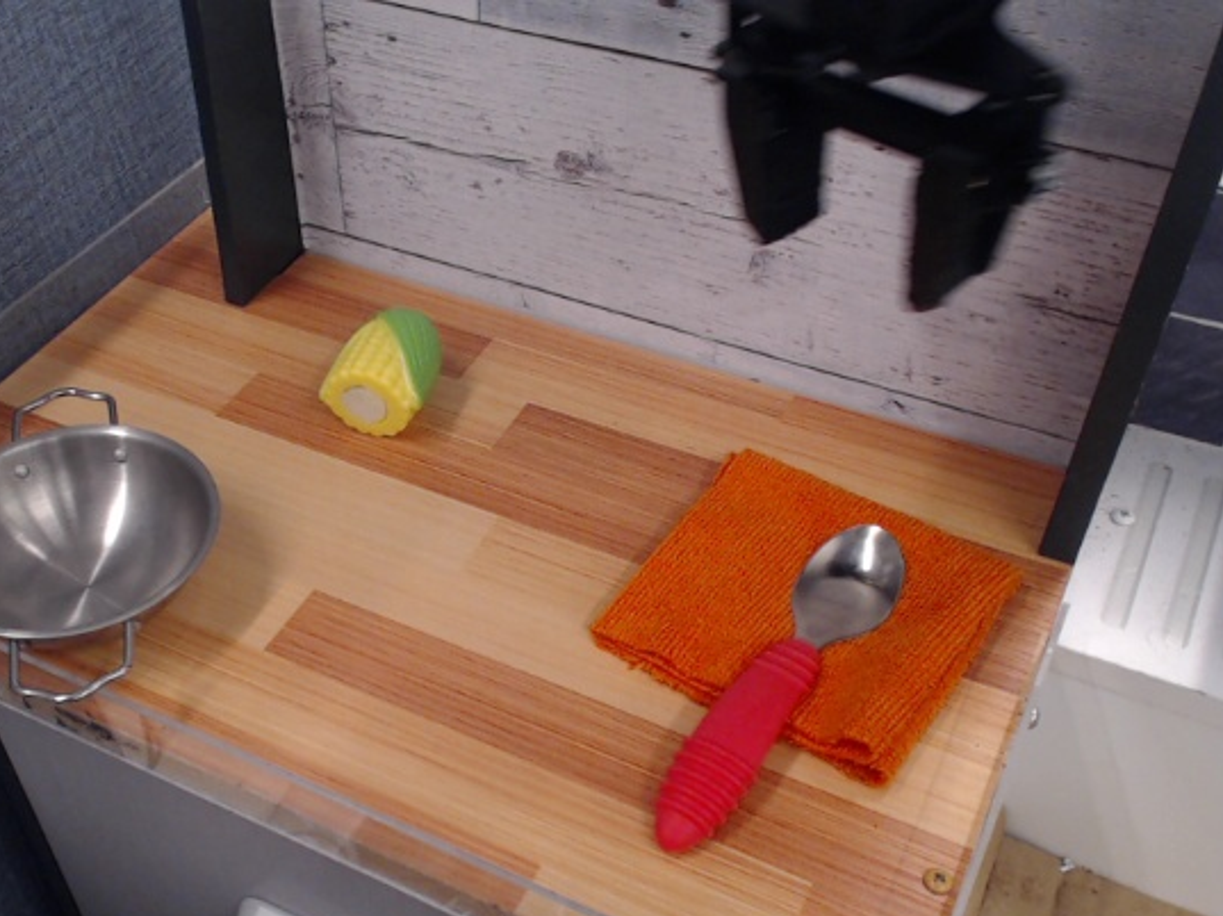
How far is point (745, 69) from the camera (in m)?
0.37
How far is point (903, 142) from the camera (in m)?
0.35
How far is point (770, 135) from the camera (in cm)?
37.8
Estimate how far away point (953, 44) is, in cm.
33.3
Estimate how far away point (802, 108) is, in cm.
36.9
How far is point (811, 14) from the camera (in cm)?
34.0
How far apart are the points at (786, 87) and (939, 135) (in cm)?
4.8
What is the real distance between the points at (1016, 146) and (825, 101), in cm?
5.5
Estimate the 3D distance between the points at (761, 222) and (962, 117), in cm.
7.4
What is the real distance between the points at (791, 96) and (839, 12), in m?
0.04
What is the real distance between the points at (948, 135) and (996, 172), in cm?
1.5
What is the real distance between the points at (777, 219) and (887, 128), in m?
0.05
